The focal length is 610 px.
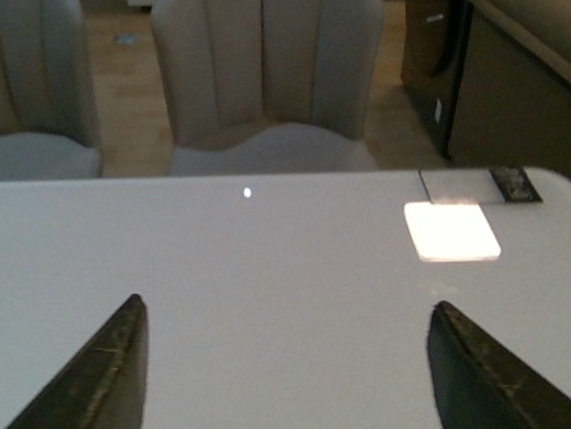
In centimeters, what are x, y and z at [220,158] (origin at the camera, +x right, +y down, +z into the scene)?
(-14.0, -12.0, 129.4)

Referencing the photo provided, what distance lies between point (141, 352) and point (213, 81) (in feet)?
3.96

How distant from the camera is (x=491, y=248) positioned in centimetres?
69.5

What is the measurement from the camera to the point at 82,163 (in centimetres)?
126.3

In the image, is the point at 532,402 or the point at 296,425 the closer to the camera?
the point at 532,402

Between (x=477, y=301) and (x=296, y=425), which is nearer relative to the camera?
(x=296, y=425)

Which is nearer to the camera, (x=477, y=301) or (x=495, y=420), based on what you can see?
(x=495, y=420)

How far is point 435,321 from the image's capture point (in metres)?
0.10

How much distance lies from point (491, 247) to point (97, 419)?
2.208ft

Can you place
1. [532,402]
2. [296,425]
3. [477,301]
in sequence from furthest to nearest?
1. [477,301]
2. [296,425]
3. [532,402]

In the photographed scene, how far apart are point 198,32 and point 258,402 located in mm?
849

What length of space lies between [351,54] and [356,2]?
0.10 m

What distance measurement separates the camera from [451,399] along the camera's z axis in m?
0.09

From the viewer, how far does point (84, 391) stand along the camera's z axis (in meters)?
0.07

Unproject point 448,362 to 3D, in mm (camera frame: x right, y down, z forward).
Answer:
(24, 22, 93)

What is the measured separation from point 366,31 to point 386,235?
0.59 meters

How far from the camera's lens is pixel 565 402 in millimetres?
79

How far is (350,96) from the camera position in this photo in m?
1.26

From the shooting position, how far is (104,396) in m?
0.07

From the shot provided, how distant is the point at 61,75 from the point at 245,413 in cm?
94.5

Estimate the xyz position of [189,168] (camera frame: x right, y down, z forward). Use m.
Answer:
(-0.206, -0.099, 1.272)

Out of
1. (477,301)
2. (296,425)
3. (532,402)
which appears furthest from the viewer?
(477,301)

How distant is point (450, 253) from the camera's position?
27.08 inches
